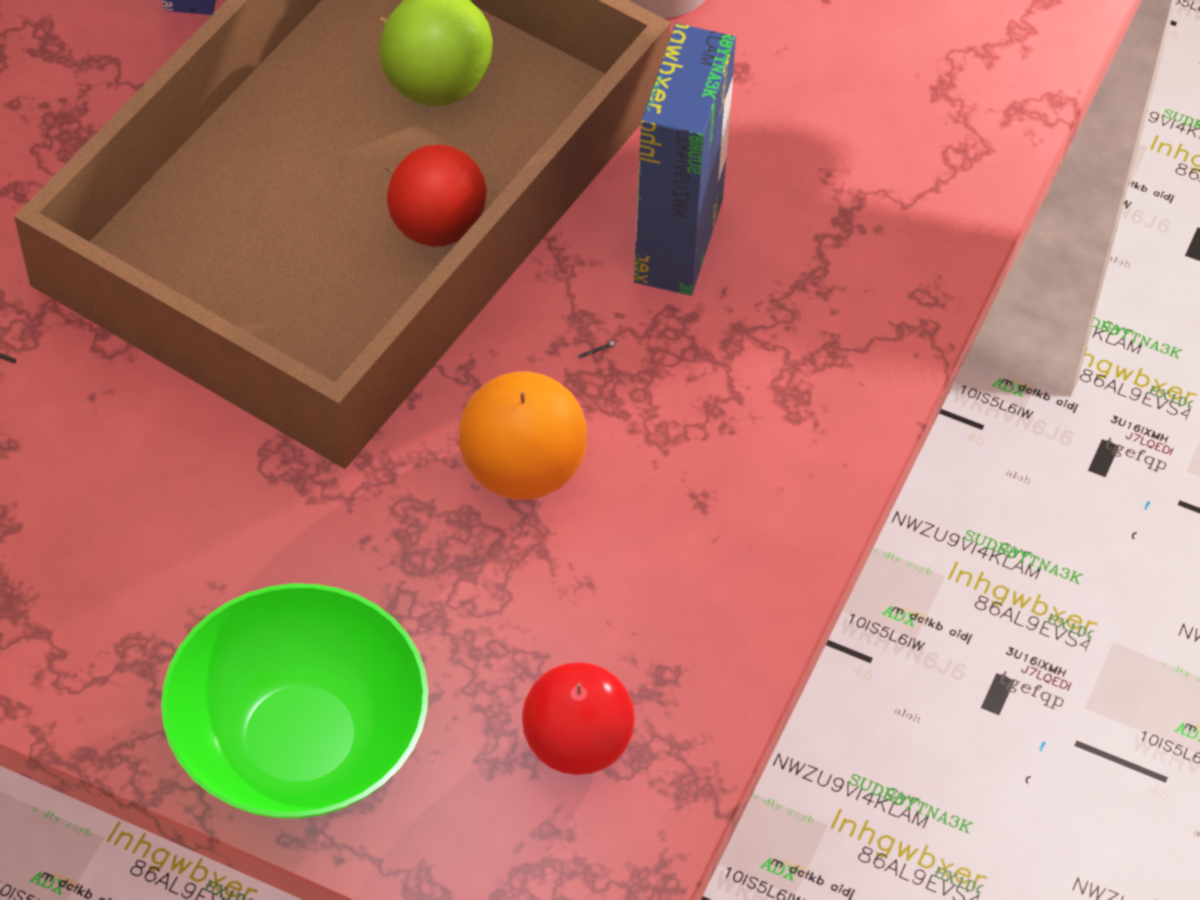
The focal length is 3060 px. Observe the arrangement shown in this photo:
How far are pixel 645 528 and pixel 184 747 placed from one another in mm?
330

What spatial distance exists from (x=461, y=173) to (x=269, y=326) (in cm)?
16.2

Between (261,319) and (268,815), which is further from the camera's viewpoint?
(261,319)

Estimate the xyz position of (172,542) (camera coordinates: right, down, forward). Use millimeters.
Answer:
(-270, 58, 1932)

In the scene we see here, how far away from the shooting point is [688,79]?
1929 millimetres

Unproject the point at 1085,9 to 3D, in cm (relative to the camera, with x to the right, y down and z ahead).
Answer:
(34.8, -31.5, 219.3)

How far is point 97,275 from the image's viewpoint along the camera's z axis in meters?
1.97

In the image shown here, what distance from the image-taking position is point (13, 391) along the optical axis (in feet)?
6.54

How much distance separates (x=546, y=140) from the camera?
6.935 feet

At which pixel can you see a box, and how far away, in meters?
(683, 158), 1.929 meters

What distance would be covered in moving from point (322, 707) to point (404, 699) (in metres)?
0.06

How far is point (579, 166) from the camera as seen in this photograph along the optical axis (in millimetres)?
2064

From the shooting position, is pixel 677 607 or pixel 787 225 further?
pixel 787 225

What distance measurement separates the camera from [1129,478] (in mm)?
2731

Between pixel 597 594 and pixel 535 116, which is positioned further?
pixel 535 116

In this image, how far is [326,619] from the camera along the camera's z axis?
1.87 metres

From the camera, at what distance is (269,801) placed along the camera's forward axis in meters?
1.82

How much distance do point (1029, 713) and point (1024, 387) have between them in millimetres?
337
